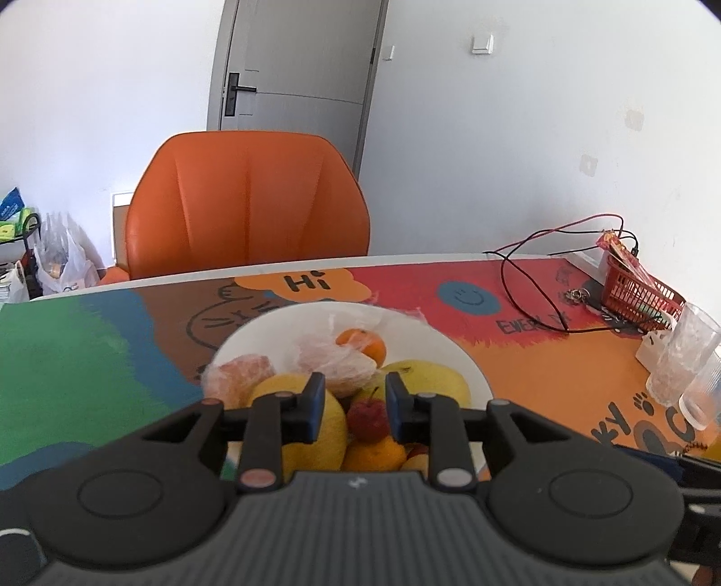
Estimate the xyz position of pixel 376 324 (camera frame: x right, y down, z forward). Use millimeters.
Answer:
(18, 22, 302)

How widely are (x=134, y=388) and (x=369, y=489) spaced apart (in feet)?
0.83

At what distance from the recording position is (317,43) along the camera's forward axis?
138.0 cm

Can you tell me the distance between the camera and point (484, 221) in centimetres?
110.4

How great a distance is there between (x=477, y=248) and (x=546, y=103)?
578 millimetres

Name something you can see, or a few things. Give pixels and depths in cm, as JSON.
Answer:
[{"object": "small red apple", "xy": [368, 417], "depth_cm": 17.7}, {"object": "orange chair", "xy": [248, 208], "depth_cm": 63.5}, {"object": "red basket", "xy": [640, 293], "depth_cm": 46.2}, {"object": "white bowl", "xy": [451, 347], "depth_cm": 27.7}]

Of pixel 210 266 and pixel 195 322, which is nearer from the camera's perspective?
pixel 195 322

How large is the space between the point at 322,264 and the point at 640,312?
600mm

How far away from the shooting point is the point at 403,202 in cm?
153.1

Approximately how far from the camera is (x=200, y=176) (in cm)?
56.0

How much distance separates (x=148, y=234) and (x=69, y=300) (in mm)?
241

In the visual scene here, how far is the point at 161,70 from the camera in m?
1.13

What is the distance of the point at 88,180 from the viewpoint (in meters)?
1.22

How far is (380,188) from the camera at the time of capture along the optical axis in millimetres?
1703

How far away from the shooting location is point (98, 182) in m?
1.25

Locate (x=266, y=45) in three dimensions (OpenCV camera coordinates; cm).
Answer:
(-45.0, -128.7, 128.3)

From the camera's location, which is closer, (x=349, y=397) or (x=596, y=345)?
(x=349, y=397)

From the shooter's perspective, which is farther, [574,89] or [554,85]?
[554,85]
